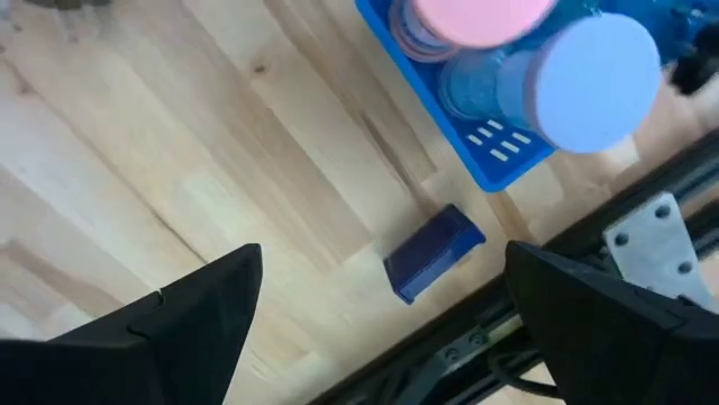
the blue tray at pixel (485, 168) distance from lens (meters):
0.18
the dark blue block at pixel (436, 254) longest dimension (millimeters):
63
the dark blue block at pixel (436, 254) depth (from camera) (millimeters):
219
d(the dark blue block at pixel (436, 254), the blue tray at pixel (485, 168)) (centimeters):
6
